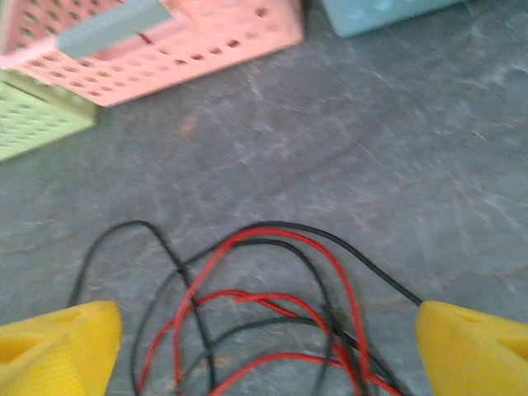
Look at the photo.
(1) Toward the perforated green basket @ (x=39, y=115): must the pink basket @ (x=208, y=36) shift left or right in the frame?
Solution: left
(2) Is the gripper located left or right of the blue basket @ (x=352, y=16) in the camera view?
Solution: left
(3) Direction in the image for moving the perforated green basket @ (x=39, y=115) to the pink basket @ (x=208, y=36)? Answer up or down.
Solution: up
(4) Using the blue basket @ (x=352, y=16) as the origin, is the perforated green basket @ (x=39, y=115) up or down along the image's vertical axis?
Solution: down
